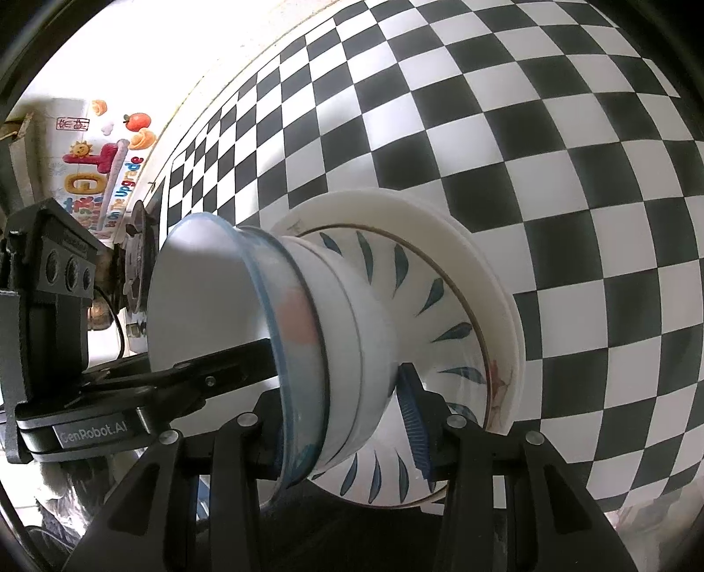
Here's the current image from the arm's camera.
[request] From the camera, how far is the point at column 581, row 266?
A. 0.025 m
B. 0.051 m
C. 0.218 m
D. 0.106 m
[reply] D. 0.106 m
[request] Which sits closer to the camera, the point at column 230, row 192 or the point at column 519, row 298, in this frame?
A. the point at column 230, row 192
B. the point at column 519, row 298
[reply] B. the point at column 519, row 298
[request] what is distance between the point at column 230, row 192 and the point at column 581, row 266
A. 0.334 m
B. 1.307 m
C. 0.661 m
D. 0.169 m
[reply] A. 0.334 m
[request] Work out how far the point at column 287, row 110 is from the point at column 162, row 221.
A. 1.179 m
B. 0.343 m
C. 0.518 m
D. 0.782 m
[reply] B. 0.343 m
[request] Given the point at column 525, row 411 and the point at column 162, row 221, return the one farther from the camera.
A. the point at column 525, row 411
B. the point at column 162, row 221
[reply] B. the point at column 162, row 221
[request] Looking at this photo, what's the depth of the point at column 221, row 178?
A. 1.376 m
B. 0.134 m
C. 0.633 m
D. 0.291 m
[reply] D. 0.291 m
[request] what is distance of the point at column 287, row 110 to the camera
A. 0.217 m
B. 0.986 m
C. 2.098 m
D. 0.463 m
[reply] A. 0.217 m
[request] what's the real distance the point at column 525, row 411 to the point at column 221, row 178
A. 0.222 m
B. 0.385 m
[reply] B. 0.385 m
